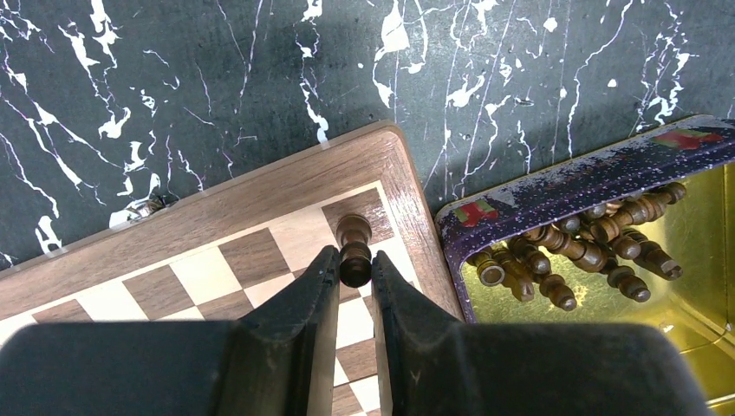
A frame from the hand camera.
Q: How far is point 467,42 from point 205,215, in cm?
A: 16.3cm
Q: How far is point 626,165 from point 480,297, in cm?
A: 11.2cm
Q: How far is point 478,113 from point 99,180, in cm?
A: 21.8cm
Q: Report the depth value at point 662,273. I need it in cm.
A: Somewhere near 20.0cm.
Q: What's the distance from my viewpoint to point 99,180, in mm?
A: It's 213mm away.
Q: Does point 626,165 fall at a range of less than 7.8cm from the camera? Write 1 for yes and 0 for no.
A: 0
